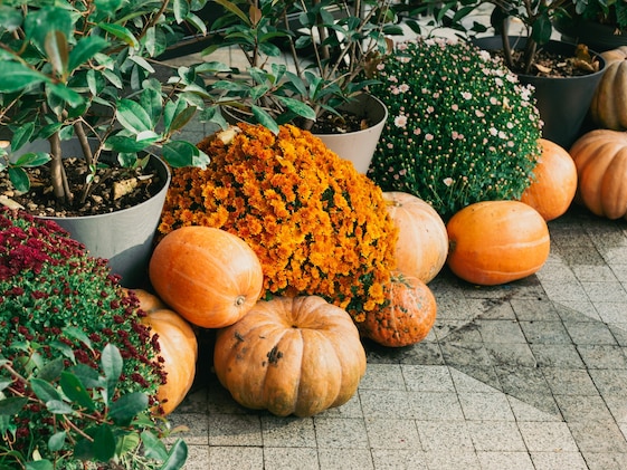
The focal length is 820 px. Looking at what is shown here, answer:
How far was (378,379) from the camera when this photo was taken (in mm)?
3029

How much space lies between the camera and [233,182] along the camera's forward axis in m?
3.03

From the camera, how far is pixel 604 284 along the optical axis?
375 cm

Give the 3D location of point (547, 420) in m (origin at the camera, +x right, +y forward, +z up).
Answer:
(0.82, 2.88, -0.65)

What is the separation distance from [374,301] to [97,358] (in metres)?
1.21

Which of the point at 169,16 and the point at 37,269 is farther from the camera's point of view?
the point at 169,16

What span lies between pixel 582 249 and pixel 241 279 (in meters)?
2.04

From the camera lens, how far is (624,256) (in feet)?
13.1

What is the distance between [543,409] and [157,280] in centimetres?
144

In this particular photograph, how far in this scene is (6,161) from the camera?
9.06 ft

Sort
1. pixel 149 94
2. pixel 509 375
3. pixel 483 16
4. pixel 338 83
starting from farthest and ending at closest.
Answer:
pixel 483 16 > pixel 338 83 > pixel 509 375 > pixel 149 94

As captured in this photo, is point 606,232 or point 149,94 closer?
point 149,94

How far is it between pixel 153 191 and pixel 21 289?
2.93ft

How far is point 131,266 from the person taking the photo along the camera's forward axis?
2850 mm

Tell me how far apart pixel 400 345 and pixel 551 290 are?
913 mm

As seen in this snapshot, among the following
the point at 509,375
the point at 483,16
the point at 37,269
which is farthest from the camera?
the point at 483,16

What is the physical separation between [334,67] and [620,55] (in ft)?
6.41

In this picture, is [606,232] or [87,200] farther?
[606,232]

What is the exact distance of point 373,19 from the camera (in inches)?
170

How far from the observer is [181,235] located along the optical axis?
2797 millimetres

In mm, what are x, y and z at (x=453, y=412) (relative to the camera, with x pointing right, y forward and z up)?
(491, 2886, -624)

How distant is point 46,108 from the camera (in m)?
2.73

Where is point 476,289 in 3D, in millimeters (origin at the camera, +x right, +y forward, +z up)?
(724, 3644, -243)
